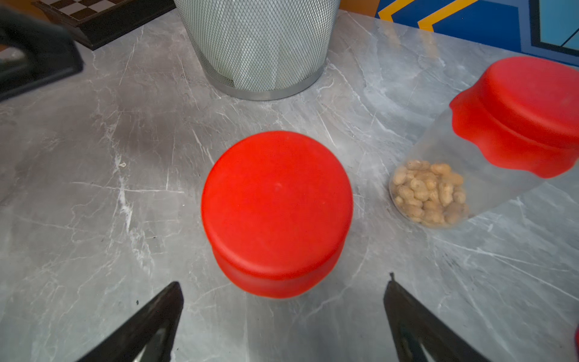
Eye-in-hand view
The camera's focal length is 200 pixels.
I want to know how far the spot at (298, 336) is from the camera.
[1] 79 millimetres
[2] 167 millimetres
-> [2]
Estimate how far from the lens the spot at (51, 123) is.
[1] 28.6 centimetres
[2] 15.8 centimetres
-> [1]
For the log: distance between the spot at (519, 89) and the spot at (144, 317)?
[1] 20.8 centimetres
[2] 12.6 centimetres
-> [1]
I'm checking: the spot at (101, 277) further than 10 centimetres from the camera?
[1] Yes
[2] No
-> [1]
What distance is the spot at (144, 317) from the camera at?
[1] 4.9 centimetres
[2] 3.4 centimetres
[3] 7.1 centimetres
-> [3]
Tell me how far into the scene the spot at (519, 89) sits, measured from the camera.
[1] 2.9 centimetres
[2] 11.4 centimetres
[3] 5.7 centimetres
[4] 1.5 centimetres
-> [2]
